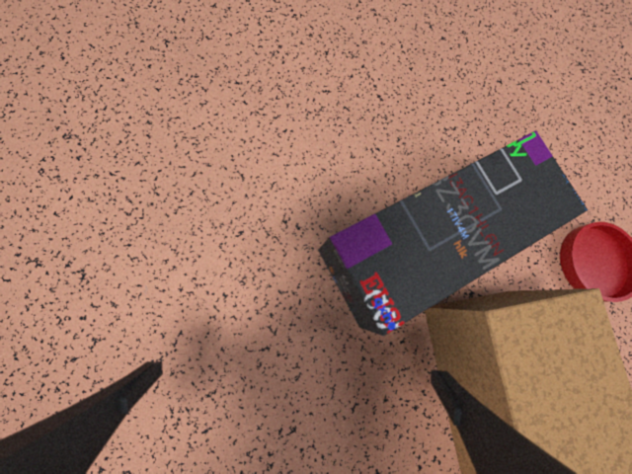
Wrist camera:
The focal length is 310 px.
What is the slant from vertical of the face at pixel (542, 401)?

roughly 90 degrees

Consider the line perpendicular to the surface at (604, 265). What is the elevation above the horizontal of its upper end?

roughly 90 degrees

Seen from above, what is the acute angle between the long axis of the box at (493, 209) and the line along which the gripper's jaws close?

roughly 30 degrees

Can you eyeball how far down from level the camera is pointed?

roughly 77 degrees

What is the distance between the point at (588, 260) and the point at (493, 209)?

roughly 10.9 centimetres

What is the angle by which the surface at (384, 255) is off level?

roughly 0 degrees

